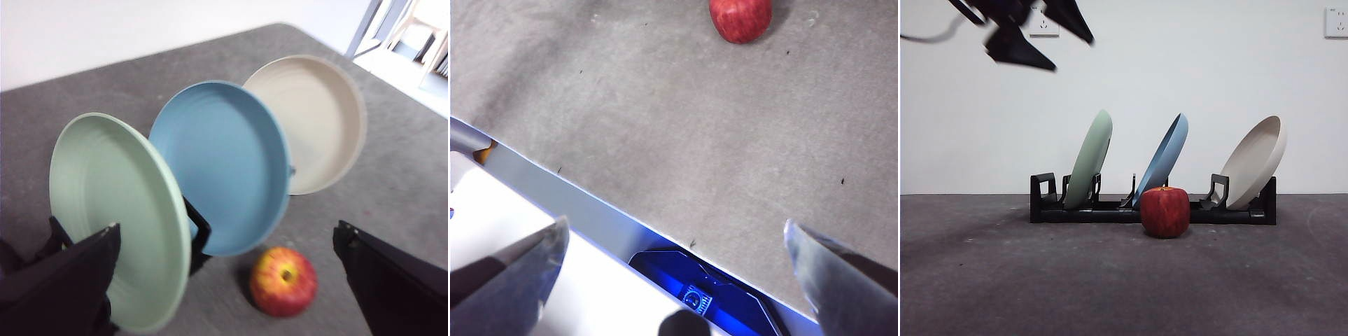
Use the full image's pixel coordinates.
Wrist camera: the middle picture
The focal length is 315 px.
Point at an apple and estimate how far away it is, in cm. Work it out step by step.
Pixel: (740, 18)
Edge pixels: (712, 22), (770, 22)
Apparent size = 770 − 712 = 58 px
True size ≈ 6.7 cm
Distance = focal length × true size ÷ apparent size = 315 × 6.7 ÷ 58 = 36.4 cm
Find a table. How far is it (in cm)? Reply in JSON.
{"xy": [659, 126], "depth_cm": 40.6}
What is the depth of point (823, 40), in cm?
36.7
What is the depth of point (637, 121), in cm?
42.0
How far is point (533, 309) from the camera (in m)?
0.10
